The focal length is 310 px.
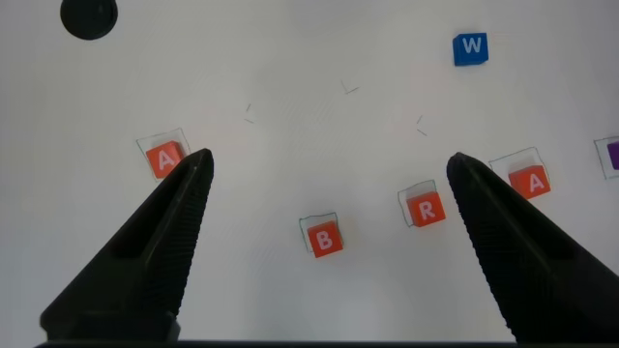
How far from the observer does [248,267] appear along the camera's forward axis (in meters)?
0.326

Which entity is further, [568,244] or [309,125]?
[309,125]

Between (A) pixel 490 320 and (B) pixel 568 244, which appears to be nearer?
(B) pixel 568 244

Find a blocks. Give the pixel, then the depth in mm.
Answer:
(166, 159), 310 mm

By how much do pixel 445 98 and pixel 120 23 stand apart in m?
0.355

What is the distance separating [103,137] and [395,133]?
307mm

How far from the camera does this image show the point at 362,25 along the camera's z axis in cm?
33.4

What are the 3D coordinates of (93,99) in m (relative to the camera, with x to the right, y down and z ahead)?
(-0.220, -0.077, 0.324)

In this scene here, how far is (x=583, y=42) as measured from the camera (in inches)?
13.51

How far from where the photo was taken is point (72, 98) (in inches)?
12.73

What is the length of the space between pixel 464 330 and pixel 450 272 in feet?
0.211

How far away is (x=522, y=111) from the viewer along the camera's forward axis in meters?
0.340

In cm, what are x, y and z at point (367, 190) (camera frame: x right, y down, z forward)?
(6.7, 1.9, 33.2)

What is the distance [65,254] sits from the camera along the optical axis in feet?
1.050

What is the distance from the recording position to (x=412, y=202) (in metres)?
0.321

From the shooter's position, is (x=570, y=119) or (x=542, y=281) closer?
(x=542, y=281)

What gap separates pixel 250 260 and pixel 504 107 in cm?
32.0

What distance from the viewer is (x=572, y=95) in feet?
1.122
